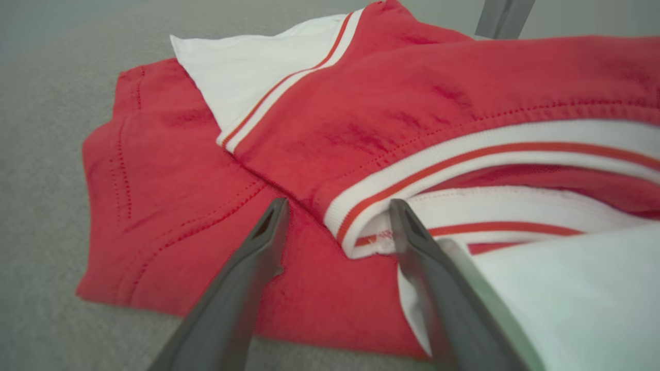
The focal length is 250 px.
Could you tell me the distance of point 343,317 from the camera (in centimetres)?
9.3

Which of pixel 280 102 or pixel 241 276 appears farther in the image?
pixel 280 102

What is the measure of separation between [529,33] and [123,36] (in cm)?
62.1

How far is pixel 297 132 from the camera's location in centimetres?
12.6

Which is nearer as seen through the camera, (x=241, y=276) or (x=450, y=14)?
(x=241, y=276)

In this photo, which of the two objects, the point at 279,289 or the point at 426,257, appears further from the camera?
the point at 279,289

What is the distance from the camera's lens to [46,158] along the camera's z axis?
0.549 ft

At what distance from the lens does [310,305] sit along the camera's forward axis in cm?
9.6

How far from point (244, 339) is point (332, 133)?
0.09 m

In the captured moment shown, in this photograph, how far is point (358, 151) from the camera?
118mm

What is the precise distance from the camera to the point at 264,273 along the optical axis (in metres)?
0.08

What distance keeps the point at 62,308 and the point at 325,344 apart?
0.379 ft

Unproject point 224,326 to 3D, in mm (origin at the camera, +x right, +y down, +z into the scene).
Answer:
(-25, 35, 61)

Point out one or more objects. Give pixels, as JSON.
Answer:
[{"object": "white sleeve", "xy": [567, 289]}]

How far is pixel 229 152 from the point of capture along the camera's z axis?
0.452ft

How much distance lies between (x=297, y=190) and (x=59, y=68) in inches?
13.20

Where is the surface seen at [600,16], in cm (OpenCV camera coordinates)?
(42.2, -25.8, 36.3)

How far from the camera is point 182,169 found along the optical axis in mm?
136
